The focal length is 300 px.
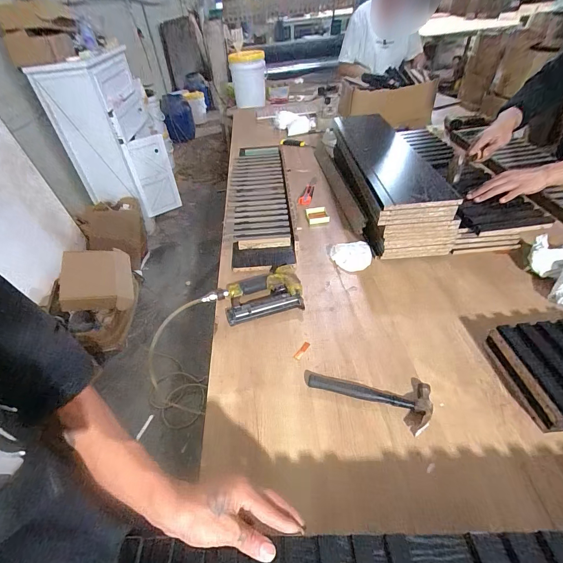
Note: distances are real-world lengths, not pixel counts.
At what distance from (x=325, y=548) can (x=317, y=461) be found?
0.526ft

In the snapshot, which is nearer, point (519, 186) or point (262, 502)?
point (262, 502)

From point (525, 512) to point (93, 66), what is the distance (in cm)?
257.5

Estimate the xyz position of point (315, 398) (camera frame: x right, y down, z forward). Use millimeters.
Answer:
(61, 219, 554)

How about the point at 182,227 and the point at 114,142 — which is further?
the point at 182,227

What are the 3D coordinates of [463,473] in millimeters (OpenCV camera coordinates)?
(273, 292, 461)

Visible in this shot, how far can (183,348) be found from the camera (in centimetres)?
167.3

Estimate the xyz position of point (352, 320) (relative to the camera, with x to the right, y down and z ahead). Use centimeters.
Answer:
(16.0, 9.3, 70.6)

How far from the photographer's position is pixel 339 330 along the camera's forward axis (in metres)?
0.68

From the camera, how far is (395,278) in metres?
0.80

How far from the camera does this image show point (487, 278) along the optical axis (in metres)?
0.78

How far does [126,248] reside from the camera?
2.23 m

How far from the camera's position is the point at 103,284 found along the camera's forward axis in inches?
68.21

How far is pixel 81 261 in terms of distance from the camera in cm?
171.9

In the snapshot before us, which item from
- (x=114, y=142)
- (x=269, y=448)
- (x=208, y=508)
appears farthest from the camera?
(x=114, y=142)

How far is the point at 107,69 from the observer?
6.133ft

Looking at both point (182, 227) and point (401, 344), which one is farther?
point (182, 227)

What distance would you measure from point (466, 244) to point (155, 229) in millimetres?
2431

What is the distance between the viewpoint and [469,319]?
27.10 inches

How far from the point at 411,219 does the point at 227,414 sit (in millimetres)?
611

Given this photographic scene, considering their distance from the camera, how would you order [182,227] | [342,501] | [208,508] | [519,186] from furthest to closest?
[182,227] > [519,186] > [342,501] > [208,508]

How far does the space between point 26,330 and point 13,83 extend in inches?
88.69

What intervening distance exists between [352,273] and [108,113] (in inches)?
84.01
